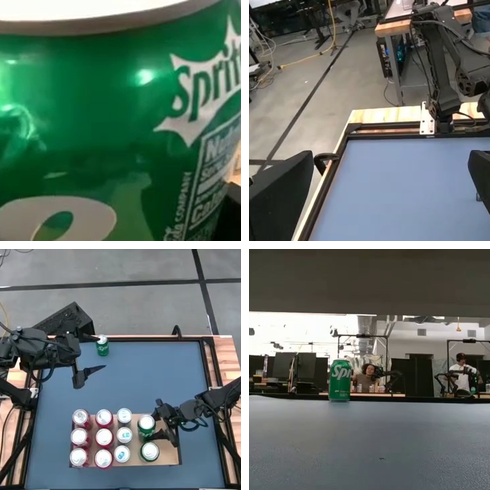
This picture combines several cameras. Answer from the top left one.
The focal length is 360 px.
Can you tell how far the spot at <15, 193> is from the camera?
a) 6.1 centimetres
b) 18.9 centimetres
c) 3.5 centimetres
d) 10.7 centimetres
a
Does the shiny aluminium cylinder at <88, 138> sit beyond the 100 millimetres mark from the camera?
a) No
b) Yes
a
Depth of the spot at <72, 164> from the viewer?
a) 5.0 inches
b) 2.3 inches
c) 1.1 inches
b
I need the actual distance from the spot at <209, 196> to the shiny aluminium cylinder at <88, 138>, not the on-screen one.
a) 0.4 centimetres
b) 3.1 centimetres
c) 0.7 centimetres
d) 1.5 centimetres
b
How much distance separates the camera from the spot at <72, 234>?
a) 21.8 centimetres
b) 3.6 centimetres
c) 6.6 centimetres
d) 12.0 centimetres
c
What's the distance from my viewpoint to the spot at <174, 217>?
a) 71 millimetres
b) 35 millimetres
a
